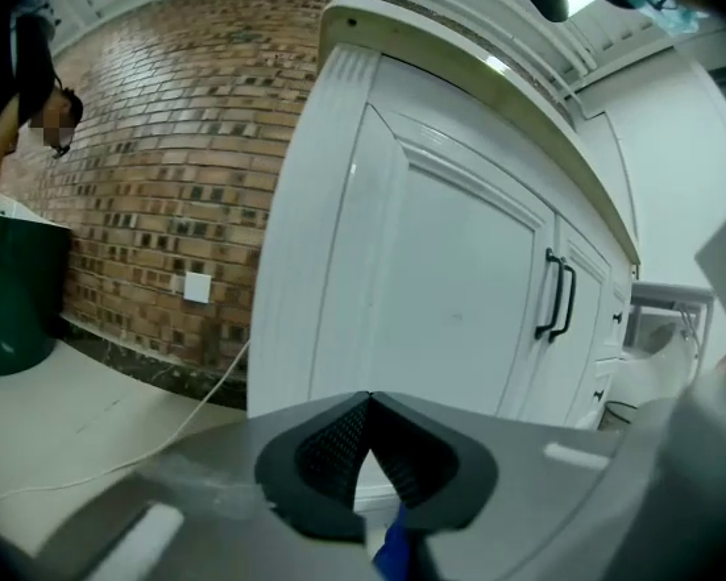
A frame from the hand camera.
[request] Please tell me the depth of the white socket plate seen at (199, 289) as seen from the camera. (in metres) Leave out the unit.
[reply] 0.523
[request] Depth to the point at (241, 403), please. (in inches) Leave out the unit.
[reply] 22.1
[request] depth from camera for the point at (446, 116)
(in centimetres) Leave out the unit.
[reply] 16.1
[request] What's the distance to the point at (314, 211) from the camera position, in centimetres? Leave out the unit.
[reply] 14.0
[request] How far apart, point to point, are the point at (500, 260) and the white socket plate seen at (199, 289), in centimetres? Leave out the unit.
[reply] 74.2
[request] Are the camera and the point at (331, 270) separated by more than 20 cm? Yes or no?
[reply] no
